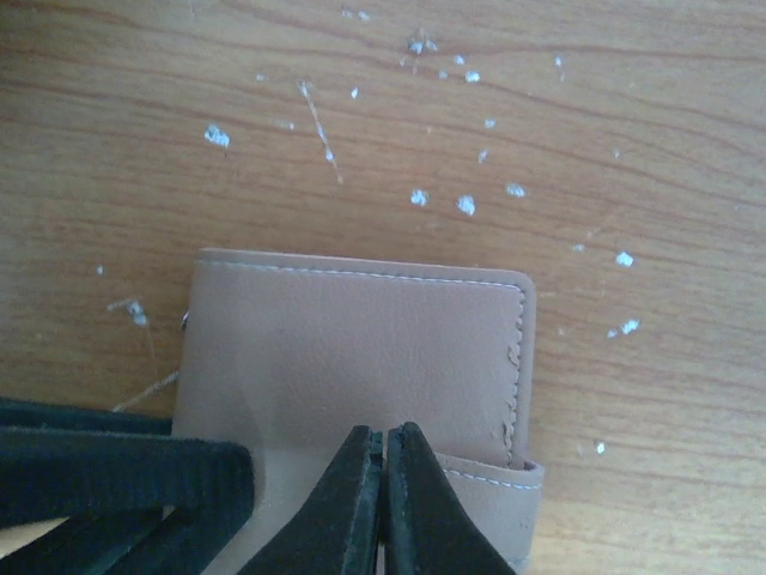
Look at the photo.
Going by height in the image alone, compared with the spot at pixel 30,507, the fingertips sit higher.
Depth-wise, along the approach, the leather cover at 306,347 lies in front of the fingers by 1.3 centimetres.
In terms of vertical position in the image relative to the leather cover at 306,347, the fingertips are further down.
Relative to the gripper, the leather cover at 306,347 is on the left.
